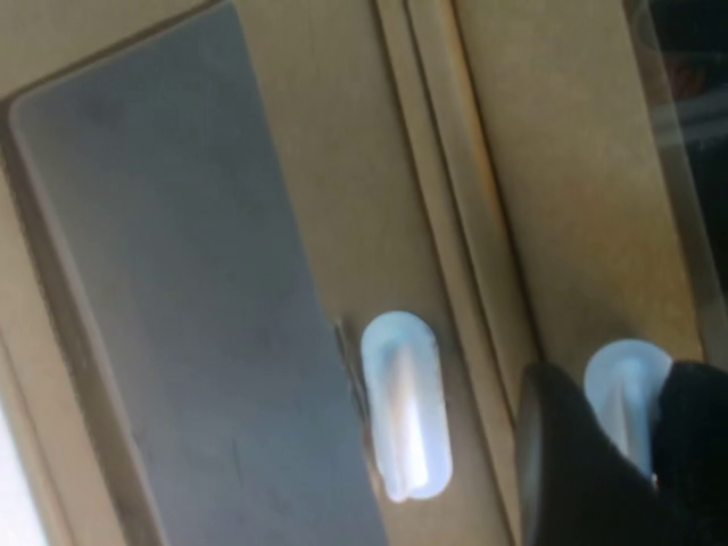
How far away from the viewer does the point at (421, 360) sit in inches?
5.1
What's the camera depth reading for the point at (640, 296) in inches?
4.6
Judging from the image, how far is the point at (501, 438) from the point at (421, 360) in inches?
0.8
Could you estimate how far the point at (501, 438) is from the camera in inches?
5.1
the point at (631, 481) further from lens than the point at (390, 23)
Nope.
How far is the point at (555, 163) from me, looking through this camera in inches?
4.6
